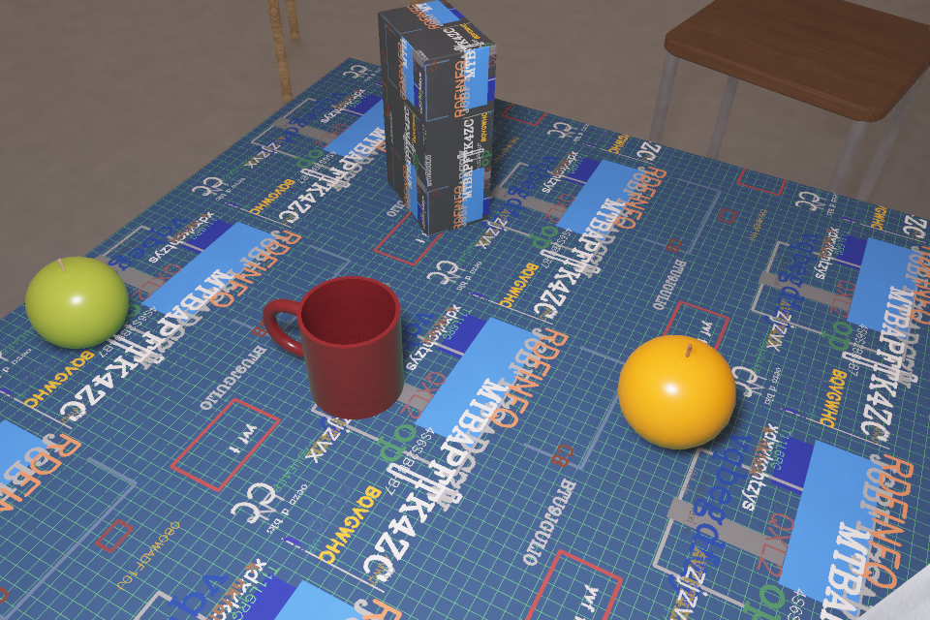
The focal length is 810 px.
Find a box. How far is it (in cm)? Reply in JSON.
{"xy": [438, 113], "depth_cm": 64.2}
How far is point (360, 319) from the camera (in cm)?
60.1
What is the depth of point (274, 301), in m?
0.571
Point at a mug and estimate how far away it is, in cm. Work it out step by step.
Position in the image: (346, 321)
Edge pixels: (320, 284), (369, 417)
Size in the image = sqrt((369 - 320)^2 + (417 - 284)^2) = 142 px
True size ≈ 10.0 cm
Depth = focal length * true size / size in the image = 810 * 10.0 / 142 = 57.0 cm
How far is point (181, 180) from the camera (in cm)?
199.8
